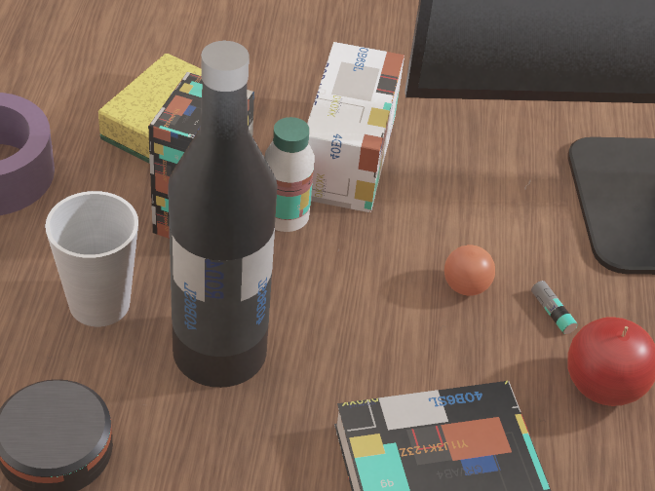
The ball at x=469, y=270 or the can at x=53, y=436, farther from camera?
[a] the can
[b] the ball
Answer: b
The surface at x=420, y=130 or the surface at x=143, y=306, farther from camera?
[a] the surface at x=143, y=306
[b] the surface at x=420, y=130
Answer: b
The surface at x=420, y=472 or the surface at x=416, y=230, farther from camera?
[a] the surface at x=420, y=472
[b] the surface at x=416, y=230
Answer: b
What distance separates the cup at x=91, y=234 from the camera?
[a] 0.383 metres
[b] 0.998 metres
[c] 0.618 metres
Answer: b
The surface at x=325, y=164 is how far from the camera?
[a] 0.685 metres
[b] 1.082 metres
[c] 0.434 metres
Answer: b
What's the length of the vector from the ball at x=469, y=270 to the cup at x=91, y=234?
[a] 1.271 metres
[b] 0.311 metres
[c] 0.497 metres
[d] 0.795 metres
Answer: b
